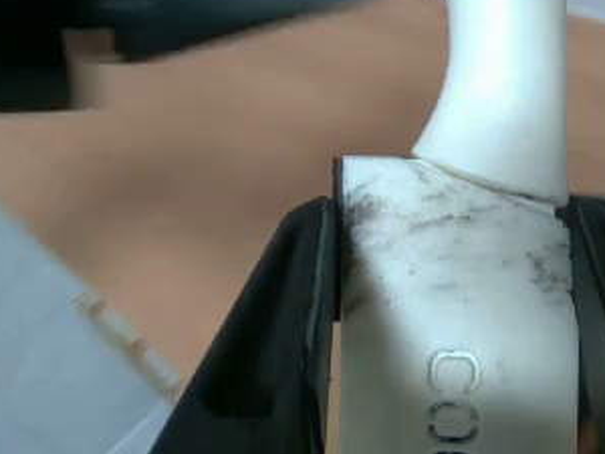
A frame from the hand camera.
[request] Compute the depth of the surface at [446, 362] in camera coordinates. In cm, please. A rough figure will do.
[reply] around 14 centimetres
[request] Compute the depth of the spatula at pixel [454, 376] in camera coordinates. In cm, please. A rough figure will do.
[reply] around 14 centimetres
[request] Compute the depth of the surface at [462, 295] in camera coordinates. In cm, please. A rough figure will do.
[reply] around 14 centimetres
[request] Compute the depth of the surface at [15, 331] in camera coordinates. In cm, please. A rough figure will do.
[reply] around 120 centimetres
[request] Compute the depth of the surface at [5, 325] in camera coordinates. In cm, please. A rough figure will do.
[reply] around 118 centimetres
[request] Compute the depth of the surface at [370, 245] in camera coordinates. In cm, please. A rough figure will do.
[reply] around 15 centimetres
